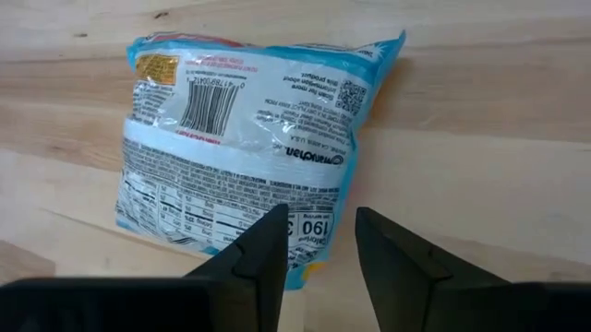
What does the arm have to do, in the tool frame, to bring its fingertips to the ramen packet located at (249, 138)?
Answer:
left: 1.1 in, then up: 1.0 in, then forward: 0.7 in
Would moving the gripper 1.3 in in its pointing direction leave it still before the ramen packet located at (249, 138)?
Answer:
nope
